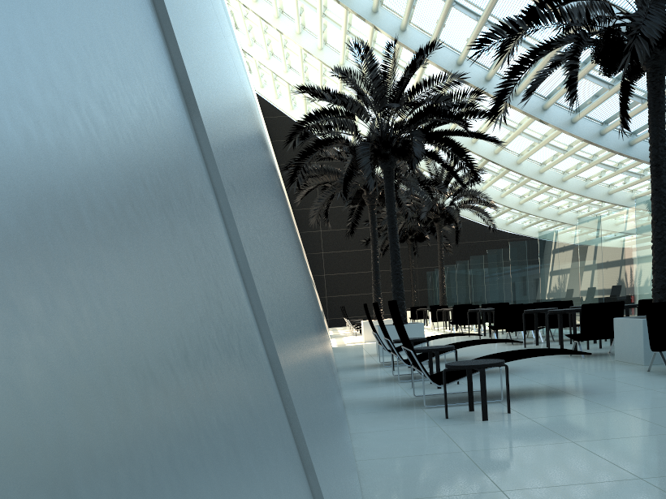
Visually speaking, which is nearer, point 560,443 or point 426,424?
point 560,443

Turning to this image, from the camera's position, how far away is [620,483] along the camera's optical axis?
3.81 metres

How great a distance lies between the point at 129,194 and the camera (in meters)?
0.67

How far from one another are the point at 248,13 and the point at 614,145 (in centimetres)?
1667

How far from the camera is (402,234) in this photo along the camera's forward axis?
37.1m

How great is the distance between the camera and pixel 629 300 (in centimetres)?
1392

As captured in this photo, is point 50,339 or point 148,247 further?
point 148,247

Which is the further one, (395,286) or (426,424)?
(395,286)

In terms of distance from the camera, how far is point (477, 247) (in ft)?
134

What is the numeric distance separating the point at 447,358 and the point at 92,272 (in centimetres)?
1320

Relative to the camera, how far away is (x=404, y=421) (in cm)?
650

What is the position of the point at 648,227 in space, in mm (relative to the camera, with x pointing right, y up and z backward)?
(5544, 389, -12525)

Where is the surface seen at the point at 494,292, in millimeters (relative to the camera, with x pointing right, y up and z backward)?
(5413, -1421, -23772)

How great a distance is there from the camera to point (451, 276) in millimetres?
32348

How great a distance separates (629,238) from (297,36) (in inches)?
703

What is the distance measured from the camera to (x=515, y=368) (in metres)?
10.4

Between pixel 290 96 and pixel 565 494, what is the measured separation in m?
36.0

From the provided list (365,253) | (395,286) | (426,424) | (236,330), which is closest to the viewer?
(236,330)

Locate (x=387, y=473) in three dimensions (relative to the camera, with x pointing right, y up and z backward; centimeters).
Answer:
(36, -147, -450)

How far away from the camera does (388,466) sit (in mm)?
4691

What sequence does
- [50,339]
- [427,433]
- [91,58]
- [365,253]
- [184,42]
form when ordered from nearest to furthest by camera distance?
1. [50,339]
2. [91,58]
3. [184,42]
4. [427,433]
5. [365,253]

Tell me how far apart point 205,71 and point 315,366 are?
1509 millimetres

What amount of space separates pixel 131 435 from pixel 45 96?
237 millimetres
